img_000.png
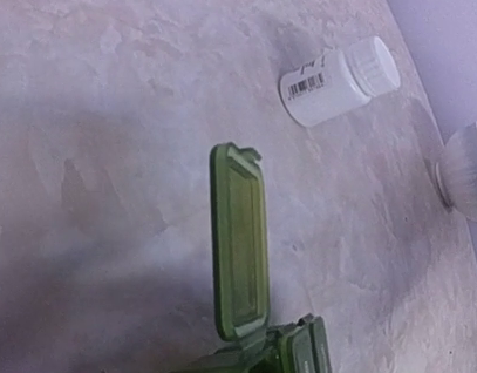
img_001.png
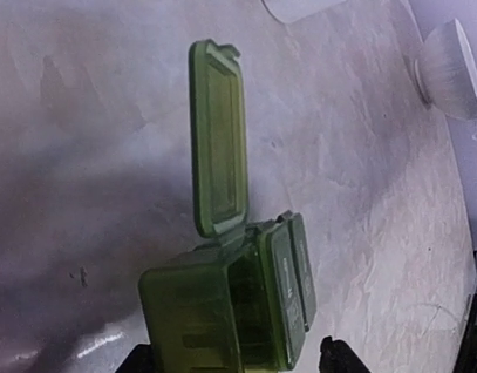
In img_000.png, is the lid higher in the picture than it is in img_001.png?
no
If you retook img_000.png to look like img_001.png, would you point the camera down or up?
down
